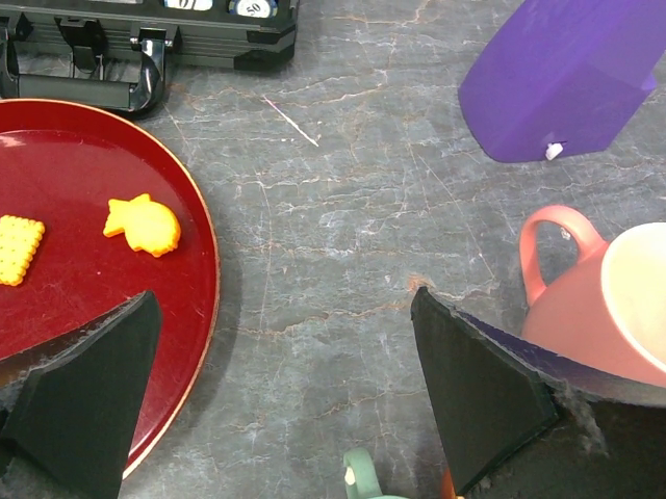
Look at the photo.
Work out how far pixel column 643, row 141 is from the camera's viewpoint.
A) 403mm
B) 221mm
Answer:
A
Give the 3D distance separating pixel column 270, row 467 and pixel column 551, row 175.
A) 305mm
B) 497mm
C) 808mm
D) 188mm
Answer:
A
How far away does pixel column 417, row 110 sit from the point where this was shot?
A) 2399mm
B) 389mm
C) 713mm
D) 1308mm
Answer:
B
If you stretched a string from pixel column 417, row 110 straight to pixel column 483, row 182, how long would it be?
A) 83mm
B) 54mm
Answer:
A
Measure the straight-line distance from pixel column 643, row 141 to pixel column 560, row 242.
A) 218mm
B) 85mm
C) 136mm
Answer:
C
